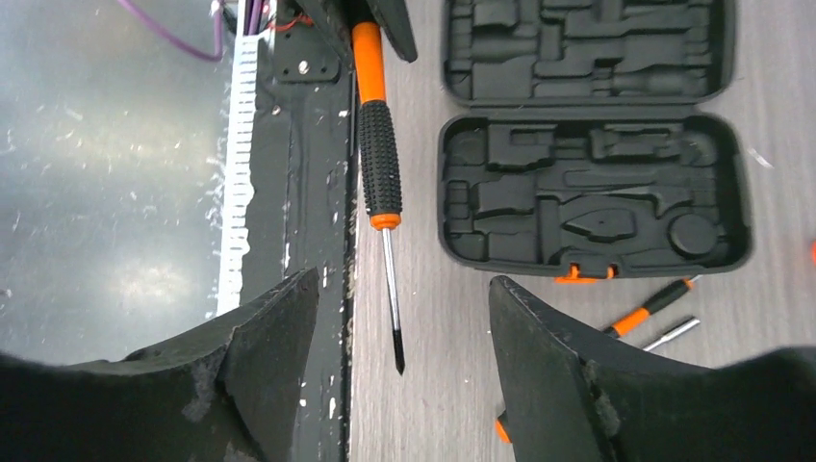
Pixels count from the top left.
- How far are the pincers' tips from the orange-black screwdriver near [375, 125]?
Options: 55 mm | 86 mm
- 55 mm
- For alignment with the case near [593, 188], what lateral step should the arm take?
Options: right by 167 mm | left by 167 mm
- right by 167 mm
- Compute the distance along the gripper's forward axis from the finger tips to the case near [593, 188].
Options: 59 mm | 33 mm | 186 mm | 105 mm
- 186 mm
